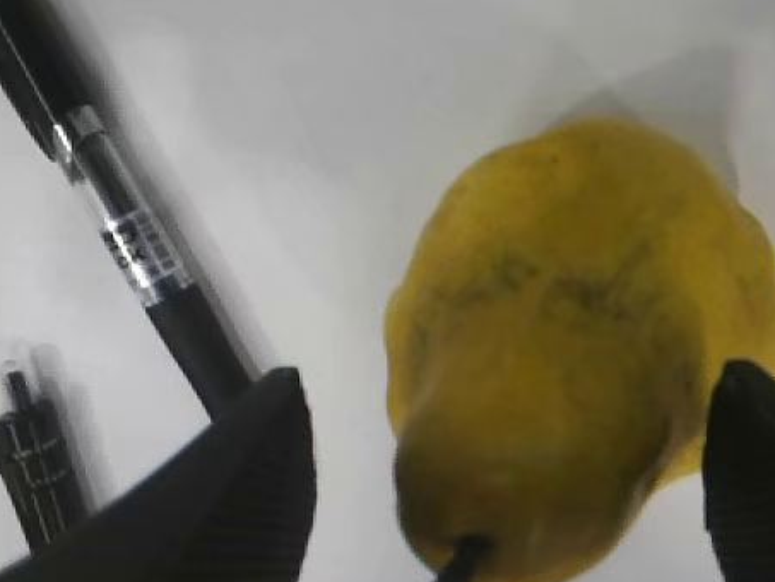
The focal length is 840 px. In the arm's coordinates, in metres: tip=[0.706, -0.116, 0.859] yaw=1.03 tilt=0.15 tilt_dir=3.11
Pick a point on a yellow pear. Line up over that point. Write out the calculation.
Yellow pear: pixel (585, 331)
Spot straight below the gripper: (503, 388)
Gap right in the picture ~ 0.012 m
Gap up in the picture ~ 0.009 m
Picture right, in the arm's axes = (cos(yaw), sin(yaw)) = (cos(1.03), sin(1.03)) = (0.515, 0.857)
Picture up, in the arm's axes = (-sin(yaw), cos(yaw)) = (-0.857, 0.515)
Move = gap right * picture right + gap up * picture up = 0.012 * (0.515, 0.857) + 0.009 * (-0.857, 0.515) = (-0.002, 0.015) m
New position = tip + move = (0.706, -0.116) + (-0.002, 0.015) = (0.704, -0.101) m
Distance to move = sqrt((-0.002)**2 + 0.015**2) = 0.015 m
Lined up before moving (within 0.02 m)? 0.015 < 0.02, so yes
